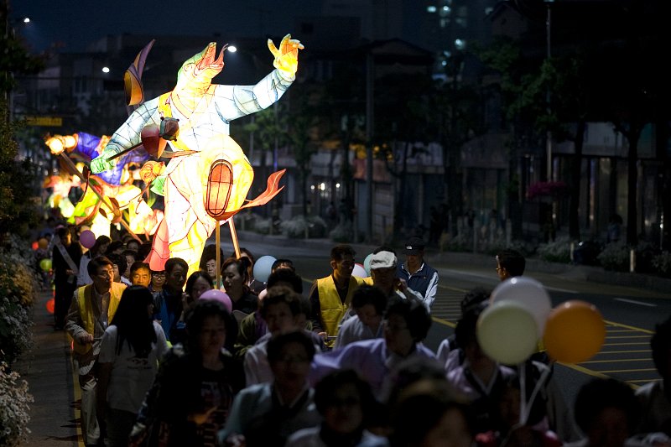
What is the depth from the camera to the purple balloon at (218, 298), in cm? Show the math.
Edge pixels: (199, 296), (232, 310)
Actual size across the view ≈ 23.8 cm
Size in the image = √((232 − 199)² + (310 − 296)²) = 36 px
Focal length ≈ 1880 px
Distance = focal length × actual size / size in the image = 1880 × 23.8 / 36 = 1242.9 cm
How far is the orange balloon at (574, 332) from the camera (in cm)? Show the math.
Edge pixels: (574, 300), (574, 364)
Actual size across the view ≈ 28.9 cm
Size in the image = 364 − 300 = 64 px
Distance = focal length × actual size / size in the image = 1880 × 28.9 / 64 = 848.9 cm
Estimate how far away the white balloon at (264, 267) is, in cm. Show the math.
Edge pixels: (268, 255), (258, 281)
Actual size across the view ≈ 26.6 cm
Size in the image = √((268 − 258)² + (281 − 255)²) = 28 px
Distance = focal length × actual size / size in the image = 1880 × 26.6 / 28 = 1786.0 cm
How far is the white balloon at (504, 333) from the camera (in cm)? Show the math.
Edge pixels: (475, 334), (540, 334)
Actual size across the view ≈ 27.7 cm
Size in the image = 540 − 475 = 65 px
Distance = focal length × actual size / size in the image = 1880 × 27.7 / 65 = 801.2 cm
